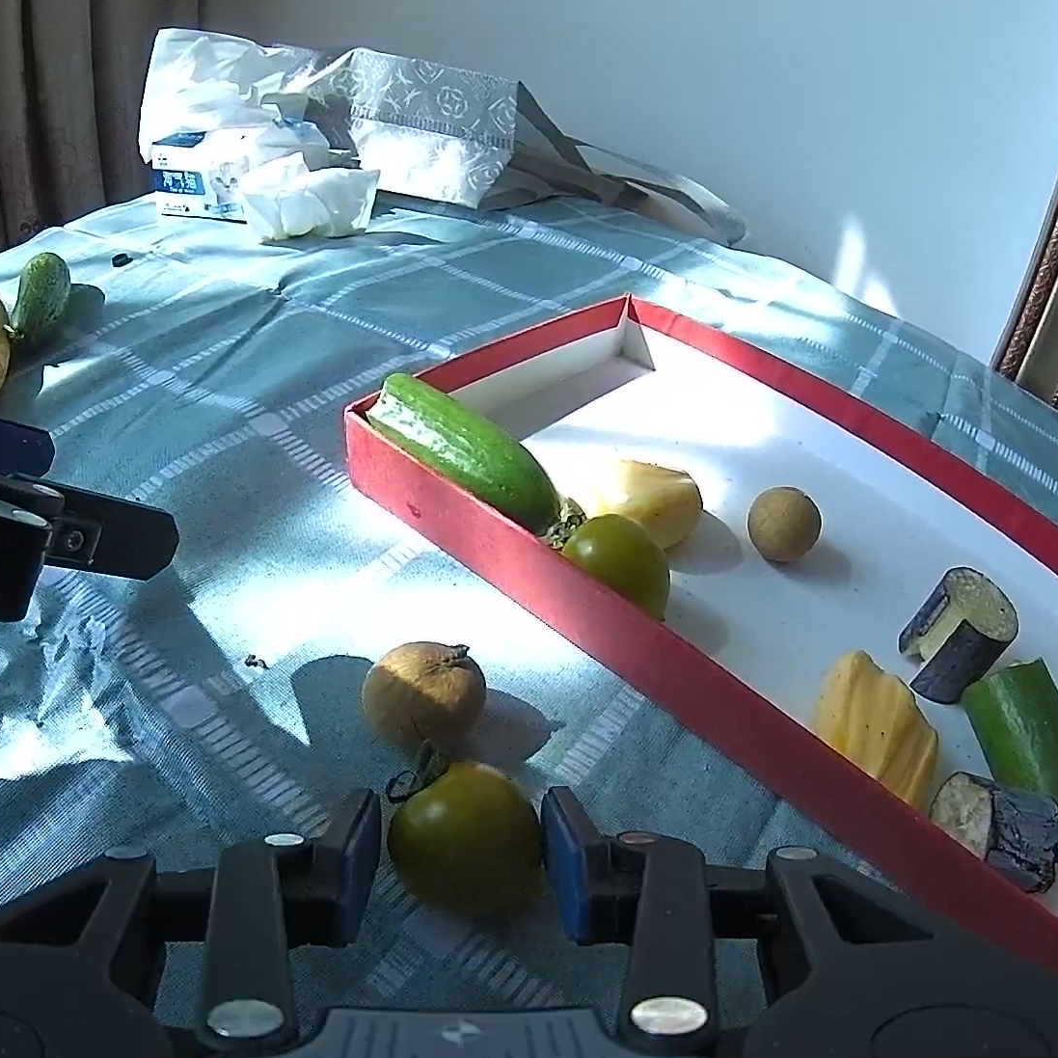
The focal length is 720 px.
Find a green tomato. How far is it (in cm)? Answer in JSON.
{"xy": [611, 546], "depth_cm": 20.3}
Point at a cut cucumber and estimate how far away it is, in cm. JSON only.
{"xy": [1019, 720], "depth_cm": 17.4}
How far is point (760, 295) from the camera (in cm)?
45.1
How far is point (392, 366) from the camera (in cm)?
32.3
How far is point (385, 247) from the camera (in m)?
0.45
